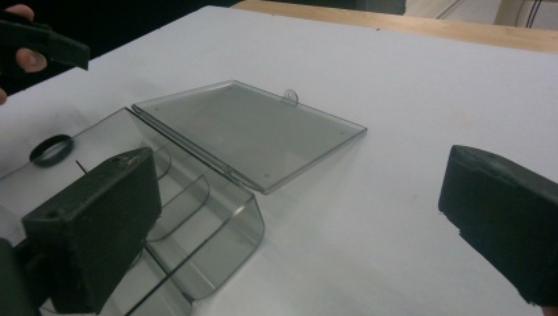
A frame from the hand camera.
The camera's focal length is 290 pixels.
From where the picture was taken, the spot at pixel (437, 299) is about 15 cm away.
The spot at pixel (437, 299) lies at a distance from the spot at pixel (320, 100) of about 20 cm.
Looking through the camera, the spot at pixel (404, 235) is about 18 cm away.
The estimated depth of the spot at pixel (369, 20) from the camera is 44 cm.
